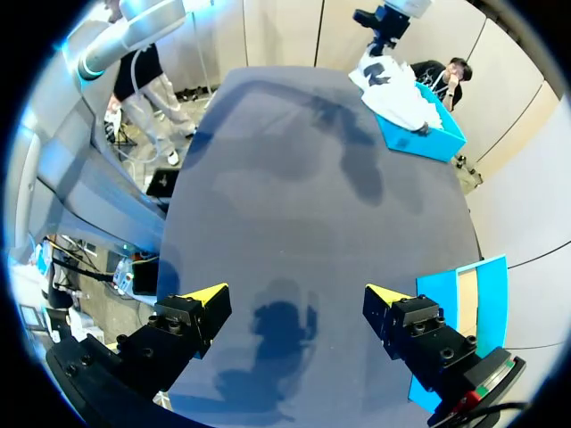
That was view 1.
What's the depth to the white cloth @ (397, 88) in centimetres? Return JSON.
{"answer_cm": 25.4}
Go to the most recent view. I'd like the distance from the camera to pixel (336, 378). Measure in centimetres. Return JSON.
{"answer_cm": 30.1}
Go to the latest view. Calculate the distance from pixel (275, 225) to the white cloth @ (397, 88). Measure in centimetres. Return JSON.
{"answer_cm": 39.2}
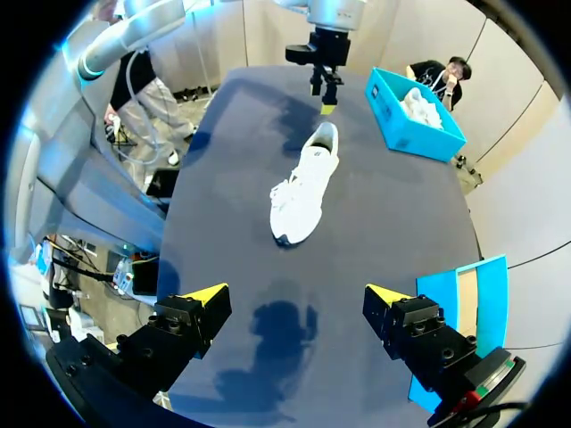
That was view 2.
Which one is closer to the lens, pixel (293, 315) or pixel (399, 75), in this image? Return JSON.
{"answer": "pixel (293, 315)"}
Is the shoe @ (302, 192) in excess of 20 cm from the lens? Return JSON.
{"answer": true}
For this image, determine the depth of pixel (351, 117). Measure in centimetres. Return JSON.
{"answer_cm": 58.1}
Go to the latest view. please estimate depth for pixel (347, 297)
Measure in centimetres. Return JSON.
{"answer_cm": 37.3}
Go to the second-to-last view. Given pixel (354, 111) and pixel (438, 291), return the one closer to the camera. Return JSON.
{"answer": "pixel (438, 291)"}
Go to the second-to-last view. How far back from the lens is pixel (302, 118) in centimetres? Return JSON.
{"answer_cm": 55.9}
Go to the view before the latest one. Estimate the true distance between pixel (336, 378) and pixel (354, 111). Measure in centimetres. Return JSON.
{"answer_cm": 82.7}
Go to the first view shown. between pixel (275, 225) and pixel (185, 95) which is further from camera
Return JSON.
{"answer": "pixel (185, 95)"}
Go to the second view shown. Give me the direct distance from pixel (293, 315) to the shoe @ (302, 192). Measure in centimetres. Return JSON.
{"answer_cm": 25.3}
